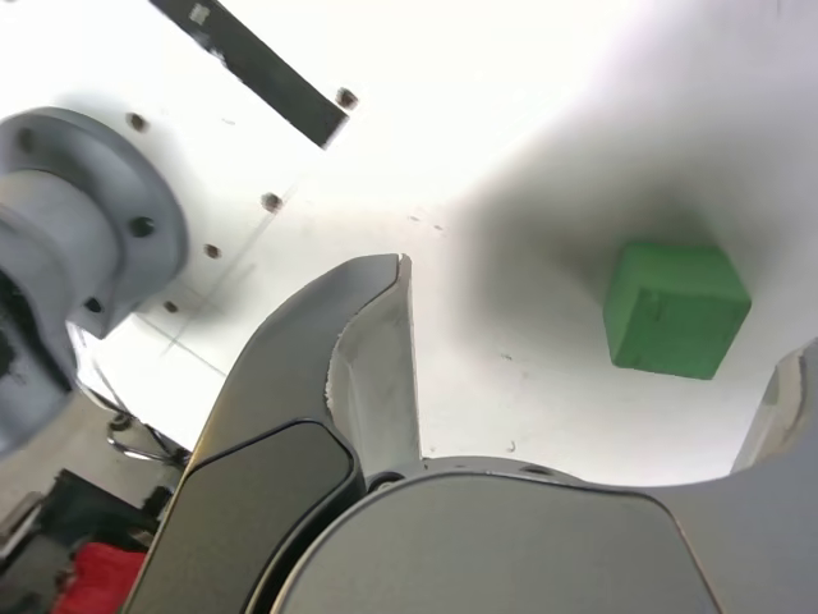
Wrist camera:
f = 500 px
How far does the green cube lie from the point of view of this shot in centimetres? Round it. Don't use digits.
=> eighteen centimetres
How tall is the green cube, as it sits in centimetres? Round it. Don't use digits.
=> four centimetres
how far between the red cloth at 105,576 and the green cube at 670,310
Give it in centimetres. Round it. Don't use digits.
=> one hundred sixty-five centimetres
